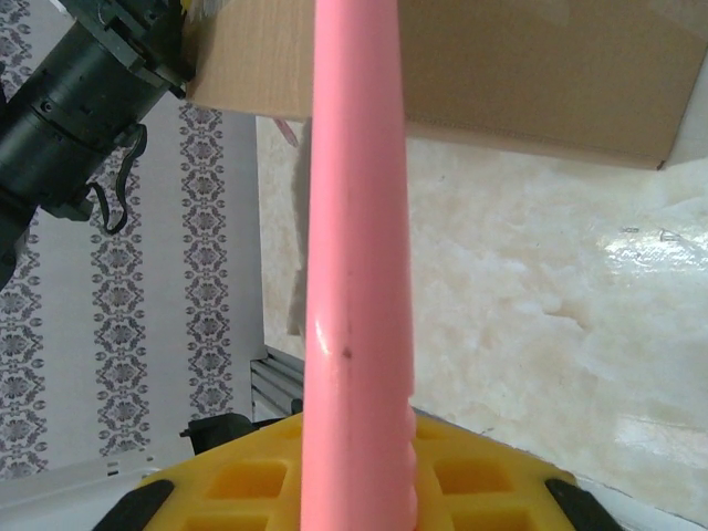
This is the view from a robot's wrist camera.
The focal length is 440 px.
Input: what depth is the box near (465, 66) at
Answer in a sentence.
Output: Its depth is about 12.2 centimeters.
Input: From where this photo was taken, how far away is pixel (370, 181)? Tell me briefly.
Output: Around 6.6 centimeters.
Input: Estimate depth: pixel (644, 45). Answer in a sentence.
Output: That's 15.3 centimeters.
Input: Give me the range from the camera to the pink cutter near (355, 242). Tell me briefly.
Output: Roughly 6.3 centimeters.
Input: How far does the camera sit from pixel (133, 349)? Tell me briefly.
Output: Maybe 67.7 centimeters.
